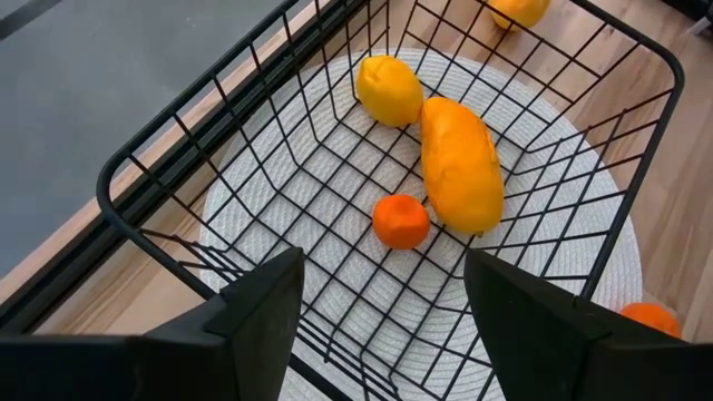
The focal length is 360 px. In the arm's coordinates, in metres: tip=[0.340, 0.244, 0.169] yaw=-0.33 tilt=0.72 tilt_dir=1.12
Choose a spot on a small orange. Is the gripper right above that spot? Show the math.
Small orange: pixel (401, 221)
Spot straight below the gripper: (349, 311)
Error right in the picture ≈ 0.035 m
Error up in the picture ≈ 0.062 m
Picture right, in the arm's axes = (cos(yaw), sin(yaw)) = (cos(-0.33), sin(-0.33)) = (0.946, -0.324)
Picture up, in the arm's axes = (-sin(yaw), cos(yaw)) = (0.324, 0.946)
Move = error right × picture right + error up × picture up = 0.035 × (0.946, -0.324) + 0.062 × (0.324, 0.946) = (0.053, 0.047) m
New position = tip + move = (0.340, 0.244) + (0.053, 0.047) = (0.393, 0.291) m
Length of the move = √(0.053² + 0.047²) = 0.071 m
Lined up (within 0.02 m)? 0.071 ≥ 0.02, so no
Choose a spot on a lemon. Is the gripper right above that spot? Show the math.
Lemon: pixel (389, 89)
Spot straight below the gripper: (349, 311)
Error right in the picture ≈ 0.029 m
Error up in the picture ≈ 0.173 m
Picture right, in the arm's axes = (cos(yaw), sin(yaw)) = (cos(-0.33), sin(-0.33)) = (0.946, -0.324)
Picture up, in the arm's axes = (-sin(yaw), cos(yaw)) = (0.324, 0.946)
Move = error right × picture right + error up × picture up = 0.029 × (0.946, -0.324) + 0.173 × (0.324, 0.946) = (0.083, 0.154) m
New position = tip + move = (0.340, 0.244) + (0.083, 0.154) = (0.423, 0.398) m
Length of the move = √(0.083² + 0.154²) = 0.175 m
Lined up (within 0.02 m)? 0.175 ≥ 0.02, so no
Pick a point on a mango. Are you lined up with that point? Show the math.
Mango: pixel (459, 163)
Spot straight below the gripper: (349, 311)
Error right in the picture ≈ 0.075 m
Error up in the picture ≈ 0.101 m
Picture right, in the arm's axes = (cos(yaw), sin(yaw)) = (cos(-0.33), sin(-0.33)) = (0.946, -0.324)
Picture up, in the arm's axes = (-sin(yaw), cos(yaw)) = (0.324, 0.946)
Move = error right × picture right + error up × picture up = 0.075 × (0.946, -0.324) + 0.101 × (0.324, 0.946) = (0.104, 0.071) m
New position = tip + move = (0.340, 0.244) + (0.104, 0.071) = (0.444, 0.315) m
Length of the move = √(0.104² + 0.071²) = 0.126 m
Lined up (within 0.02 m)? 0.126 ≥ 0.02, so no
